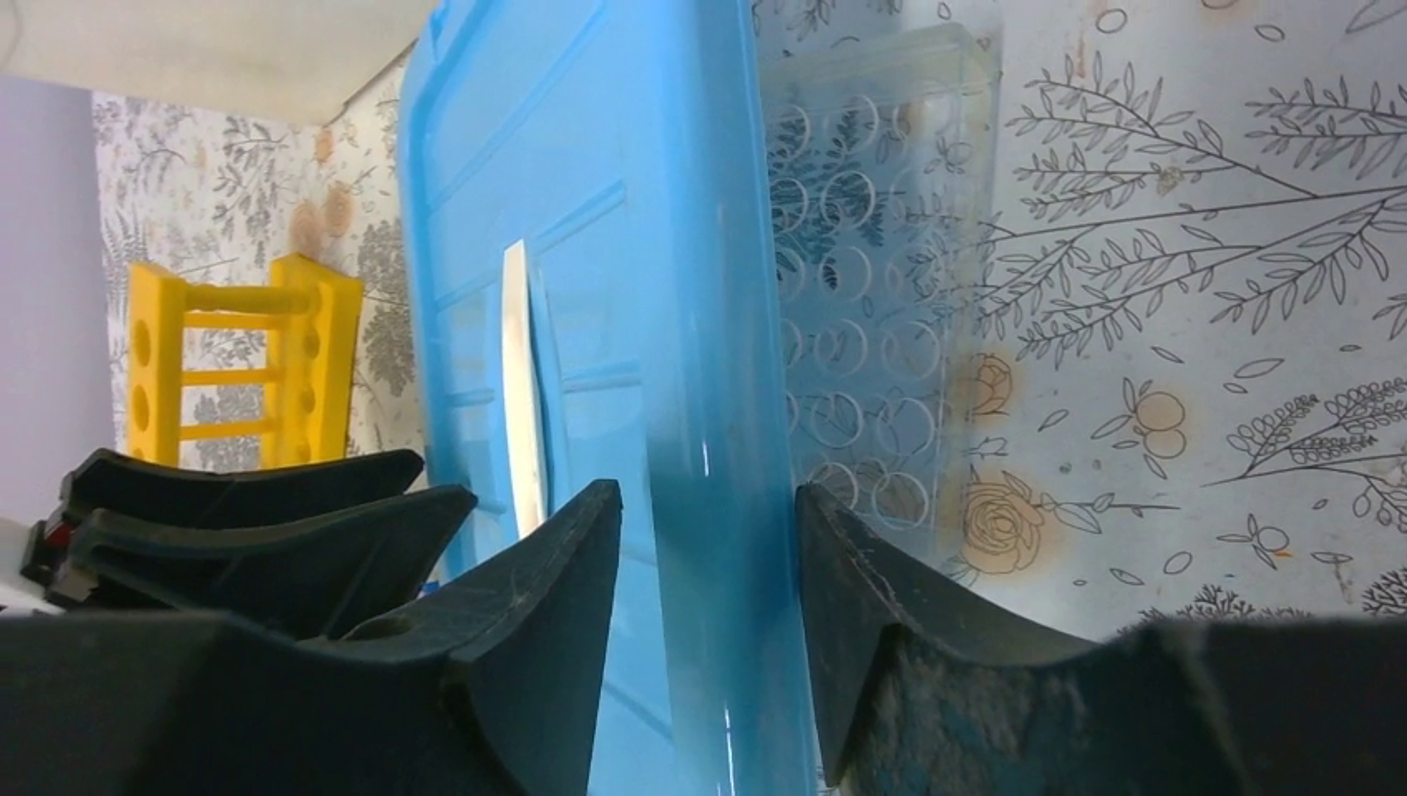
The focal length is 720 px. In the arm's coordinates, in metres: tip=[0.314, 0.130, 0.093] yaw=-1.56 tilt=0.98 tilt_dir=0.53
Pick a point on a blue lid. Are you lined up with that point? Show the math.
Blue lid: pixel (583, 116)
Going straight down, the gripper lands at: (706, 494)
Gap right in the image ≈ -0.047 m
Gap up in the image ≈ 0.089 m
Image right, in the arm's axes = (cos(yaw), sin(yaw)) = (cos(-1.56), sin(-1.56)) = (0.011, -1.000)
Image up, in the arm's axes = (-sin(yaw), cos(yaw)) = (1.000, 0.011)
Move = gap right × image right + gap up × image up = -0.047 × (0.011, -1.000) + 0.089 × (1.000, 0.011) = (0.088, 0.048) m
New position = tip + move = (0.314, 0.130) + (0.088, 0.048) = (0.402, 0.178) m
Length of the move = √(0.088² + 0.048²) = 0.100 m
Lined up (within 0.02 m)? 0.100 ≥ 0.02, so no
